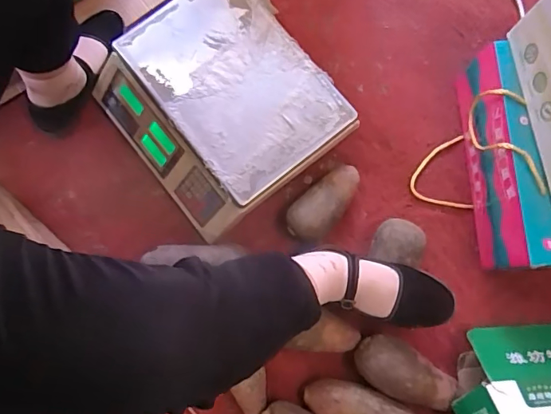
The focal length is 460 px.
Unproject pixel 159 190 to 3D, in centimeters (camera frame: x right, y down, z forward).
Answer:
(-19.8, -2.9, 77.3)

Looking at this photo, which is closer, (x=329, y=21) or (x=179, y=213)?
(x=179, y=213)

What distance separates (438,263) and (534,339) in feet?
0.566

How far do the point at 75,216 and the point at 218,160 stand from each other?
0.917 ft

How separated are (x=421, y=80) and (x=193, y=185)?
44.8cm

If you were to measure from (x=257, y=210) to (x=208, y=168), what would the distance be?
153 mm

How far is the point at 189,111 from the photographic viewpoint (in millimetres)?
696

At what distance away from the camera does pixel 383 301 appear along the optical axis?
0.644 metres

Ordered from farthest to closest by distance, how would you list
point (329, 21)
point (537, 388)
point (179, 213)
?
1. point (329, 21)
2. point (179, 213)
3. point (537, 388)

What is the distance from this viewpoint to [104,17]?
0.823m

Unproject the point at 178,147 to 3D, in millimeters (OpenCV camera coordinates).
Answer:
(-154, -95, 720)

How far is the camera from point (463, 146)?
0.820 m

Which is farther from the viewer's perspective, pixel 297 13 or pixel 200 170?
pixel 297 13

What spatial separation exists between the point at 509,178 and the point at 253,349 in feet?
1.546

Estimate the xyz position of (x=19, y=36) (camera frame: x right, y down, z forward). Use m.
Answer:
(-0.366, -0.244, 0.640)

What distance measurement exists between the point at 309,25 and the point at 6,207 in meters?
0.596

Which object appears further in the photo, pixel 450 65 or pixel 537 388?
pixel 450 65

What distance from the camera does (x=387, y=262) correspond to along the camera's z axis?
672 millimetres

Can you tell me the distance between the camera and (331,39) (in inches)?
33.26

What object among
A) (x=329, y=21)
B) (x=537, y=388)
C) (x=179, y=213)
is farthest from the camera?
(x=329, y=21)

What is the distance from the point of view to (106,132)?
2.564ft

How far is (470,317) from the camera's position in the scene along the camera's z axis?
0.753m

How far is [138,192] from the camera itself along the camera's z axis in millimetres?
774
